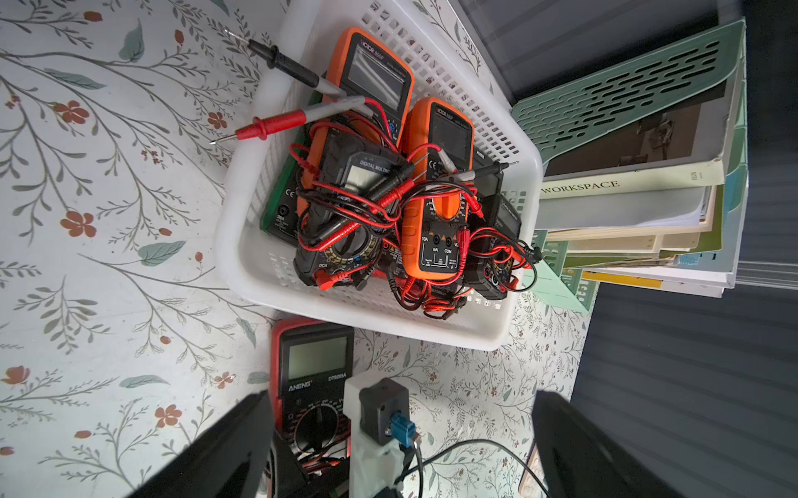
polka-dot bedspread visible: 0
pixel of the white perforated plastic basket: x=375, y=321
